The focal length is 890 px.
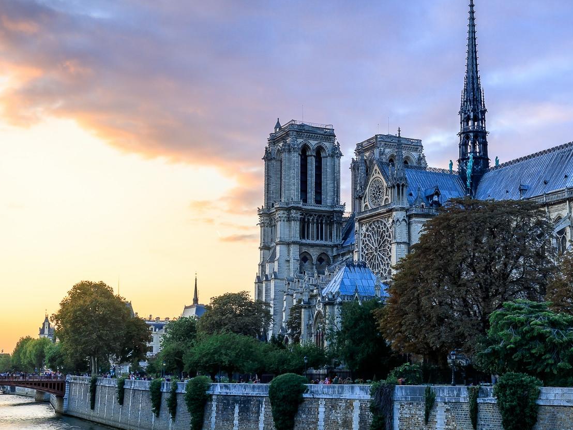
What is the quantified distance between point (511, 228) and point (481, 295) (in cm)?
400

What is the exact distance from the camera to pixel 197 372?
68833 mm

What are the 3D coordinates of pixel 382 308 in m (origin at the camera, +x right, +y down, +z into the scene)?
(6.10, 5.92, 55.99)

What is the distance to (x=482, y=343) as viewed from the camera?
1583 inches

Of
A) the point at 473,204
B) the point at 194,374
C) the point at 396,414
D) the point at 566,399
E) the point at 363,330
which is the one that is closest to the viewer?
the point at 566,399

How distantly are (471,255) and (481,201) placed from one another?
3.50m

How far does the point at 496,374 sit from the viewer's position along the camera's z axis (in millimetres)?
40131

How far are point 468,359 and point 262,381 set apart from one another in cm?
2314

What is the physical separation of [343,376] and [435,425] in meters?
23.3

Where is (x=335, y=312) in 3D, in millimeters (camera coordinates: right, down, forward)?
(3777, 7551, 68176)

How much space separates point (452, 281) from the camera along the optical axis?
45.6 metres

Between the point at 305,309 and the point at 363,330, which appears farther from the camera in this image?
the point at 305,309

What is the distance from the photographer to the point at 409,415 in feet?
128

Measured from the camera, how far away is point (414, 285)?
4713 cm

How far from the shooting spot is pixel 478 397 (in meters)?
35.4

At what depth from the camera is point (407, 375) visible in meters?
48.0

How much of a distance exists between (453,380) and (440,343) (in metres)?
4.23

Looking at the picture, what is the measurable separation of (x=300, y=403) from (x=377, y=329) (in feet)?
34.2

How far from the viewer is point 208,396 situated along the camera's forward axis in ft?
185

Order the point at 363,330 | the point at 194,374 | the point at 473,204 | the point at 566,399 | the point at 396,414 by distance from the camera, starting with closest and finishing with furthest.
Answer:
the point at 566,399, the point at 396,414, the point at 473,204, the point at 363,330, the point at 194,374

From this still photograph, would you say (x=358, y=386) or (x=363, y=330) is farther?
(x=363, y=330)

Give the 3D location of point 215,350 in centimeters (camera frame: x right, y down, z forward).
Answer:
(-523, 1007, 6630)

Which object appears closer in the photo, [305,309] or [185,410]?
[185,410]
